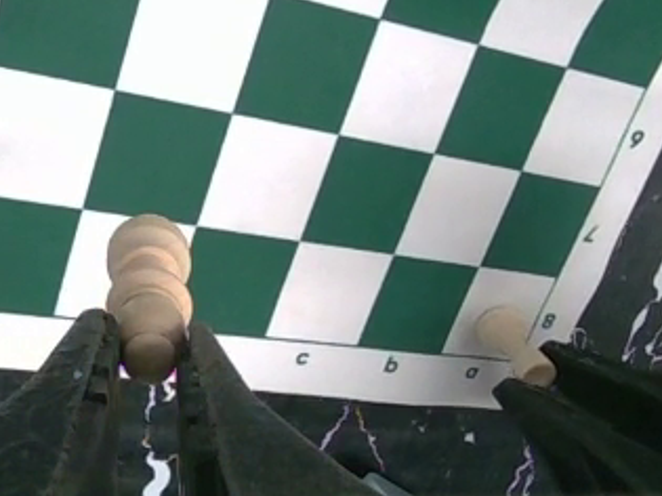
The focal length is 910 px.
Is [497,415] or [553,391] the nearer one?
[553,391]

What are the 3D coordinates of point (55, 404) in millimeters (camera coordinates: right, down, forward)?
(-31, 17, 98)

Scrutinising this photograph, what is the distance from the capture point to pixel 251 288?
29.9cm

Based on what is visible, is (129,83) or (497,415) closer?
(129,83)

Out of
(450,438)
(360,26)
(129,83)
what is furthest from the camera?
(450,438)

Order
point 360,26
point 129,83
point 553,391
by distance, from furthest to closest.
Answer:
point 553,391, point 360,26, point 129,83

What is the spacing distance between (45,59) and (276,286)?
0.11 metres

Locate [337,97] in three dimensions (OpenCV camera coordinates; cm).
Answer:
(0.1, -4.6, 28.1)

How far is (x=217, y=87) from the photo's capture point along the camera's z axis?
0.26m

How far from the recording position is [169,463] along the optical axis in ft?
1.05

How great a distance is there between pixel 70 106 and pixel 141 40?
0.03 m

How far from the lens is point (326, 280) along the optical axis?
312mm

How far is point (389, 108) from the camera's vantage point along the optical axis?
0.29m

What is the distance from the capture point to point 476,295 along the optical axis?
0.34 metres

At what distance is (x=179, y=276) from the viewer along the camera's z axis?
0.527 ft

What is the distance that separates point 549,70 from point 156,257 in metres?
0.19

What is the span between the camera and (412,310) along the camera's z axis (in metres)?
0.34

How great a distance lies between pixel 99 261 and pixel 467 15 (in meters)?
0.14

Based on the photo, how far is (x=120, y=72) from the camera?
0.806 feet

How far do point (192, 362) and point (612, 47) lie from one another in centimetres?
24.5

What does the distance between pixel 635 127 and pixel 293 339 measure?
14.2 centimetres

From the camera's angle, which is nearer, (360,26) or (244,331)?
(360,26)

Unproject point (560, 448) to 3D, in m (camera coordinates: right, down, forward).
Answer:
(0.070, 0.063, 0.307)
